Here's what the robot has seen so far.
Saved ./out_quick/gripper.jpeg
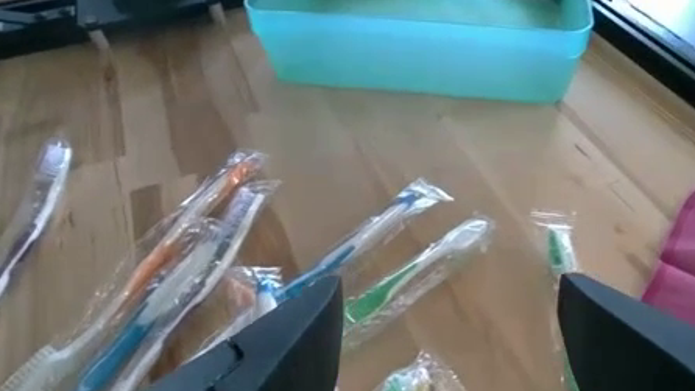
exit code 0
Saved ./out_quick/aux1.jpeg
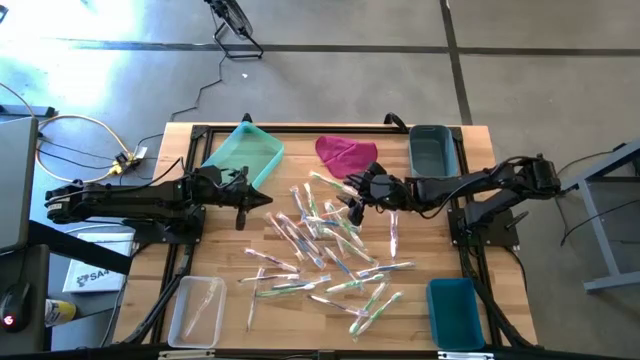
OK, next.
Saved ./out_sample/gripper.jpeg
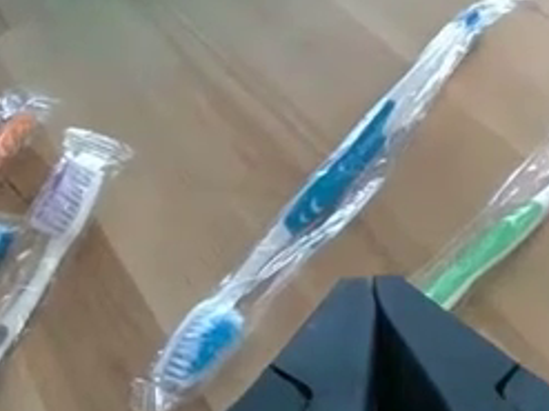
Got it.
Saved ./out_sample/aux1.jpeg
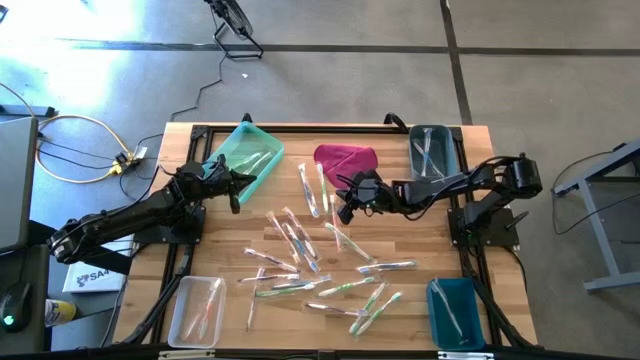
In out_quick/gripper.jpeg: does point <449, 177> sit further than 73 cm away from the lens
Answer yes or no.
no

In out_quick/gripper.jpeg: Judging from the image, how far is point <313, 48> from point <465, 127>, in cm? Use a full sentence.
Point <313, 48> and point <465, 127> sit about 12.8 cm from each other.

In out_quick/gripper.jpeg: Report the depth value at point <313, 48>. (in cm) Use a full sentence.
From the lens, point <313, 48> is about 38.8 cm away.

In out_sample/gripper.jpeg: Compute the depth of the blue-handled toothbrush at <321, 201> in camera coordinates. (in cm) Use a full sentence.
The distance between the lens and the blue-handled toothbrush at <321, 201> is 25.0 cm.

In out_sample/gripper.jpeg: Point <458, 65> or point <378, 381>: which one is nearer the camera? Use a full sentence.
Of the two, point <458, 65> and point <378, 381>, the one nearest the camera is point <378, 381>.

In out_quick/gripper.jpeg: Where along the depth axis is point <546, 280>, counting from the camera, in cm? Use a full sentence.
The range from the camera to point <546, 280> is 27.0 cm.

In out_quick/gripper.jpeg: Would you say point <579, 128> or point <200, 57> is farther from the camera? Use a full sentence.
Of point <579, 128> and point <200, 57>, the one sitting further away is point <200, 57>.

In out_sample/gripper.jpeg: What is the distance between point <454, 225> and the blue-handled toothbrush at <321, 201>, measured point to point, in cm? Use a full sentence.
The distance from point <454, 225> to the blue-handled toothbrush at <321, 201> is 4.6 cm.

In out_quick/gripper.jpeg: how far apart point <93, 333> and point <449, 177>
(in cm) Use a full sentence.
Point <449, 177> lies at a distance from point <93, 333> of about 22.4 cm.

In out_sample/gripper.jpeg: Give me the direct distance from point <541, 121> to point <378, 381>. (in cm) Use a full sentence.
Measured in 3D, the distance from point <541, 121> to point <378, 381> is 19.5 cm.

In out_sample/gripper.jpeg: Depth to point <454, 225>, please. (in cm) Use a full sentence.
Seen from the camera, point <454, 225> lies at a depth of 23.9 cm.

